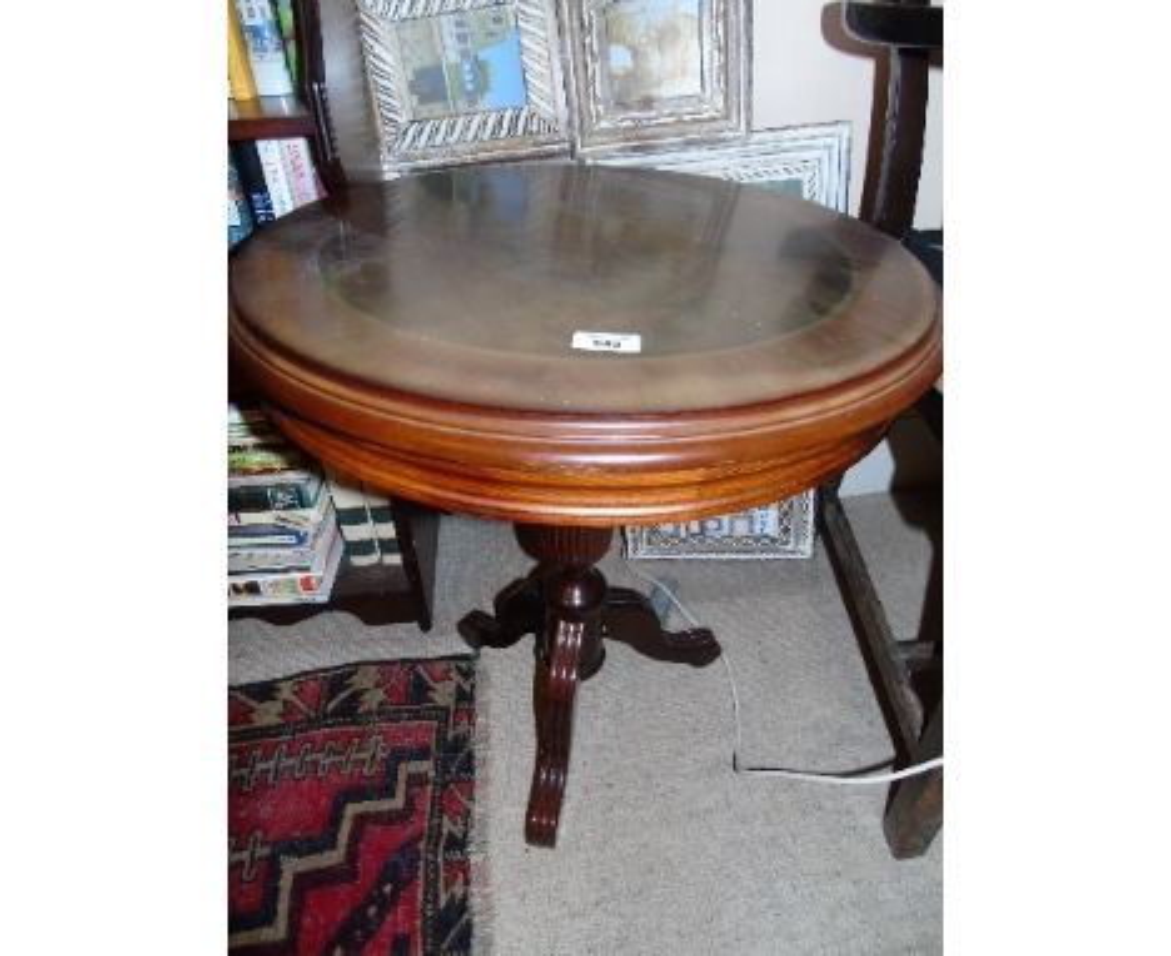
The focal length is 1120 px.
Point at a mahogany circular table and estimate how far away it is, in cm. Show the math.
Location: (579, 374)
Endpoints: (233, 354), (929, 384)
Apparent size = sqrt((929 - 233)**2 + (384 - 354)**2) = 697 px
Actual size ~ 52.3 cm
Depth = focal length * actual size / apparent size = 1120 * 52.3 / 697 = 84.0 cm
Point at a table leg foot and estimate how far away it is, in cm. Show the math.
Location: (554, 732)
Endpoints: (539, 844), (566, 621)
Apparent size = sqrt((566 - 539)**2 + (844 - 621)**2) = 225 px
Actual size ~ 23.6 cm
Depth = focal length * actual size / apparent size = 1120 * 23.6 / 225 = 117.5 cm
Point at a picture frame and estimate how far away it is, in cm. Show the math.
Location: (784, 173)
Endpoints: (729, 554), (769, 133)
Apparent size = sqrt((769 - 729)**2 + (554 - 133)**2) = 423 px
Actual size ~ 50.3 cm
Depth = focal length * actual size / apparent size = 1120 * 50.3 / 423 = 133.2 cm
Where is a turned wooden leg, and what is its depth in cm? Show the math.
Location: (571, 644)
Endpoints: (544, 844), (586, 529)
Apparent size = sqrt((586 - 544)**2 + (844 - 529)**2) = 318 px
Actual size ~ 33.9 cm
Depth = focal length * actual size / apparent size = 1120 * 33.9 / 318 = 119.4 cm
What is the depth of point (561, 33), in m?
1.240
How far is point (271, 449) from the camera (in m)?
1.344
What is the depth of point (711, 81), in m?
1.265
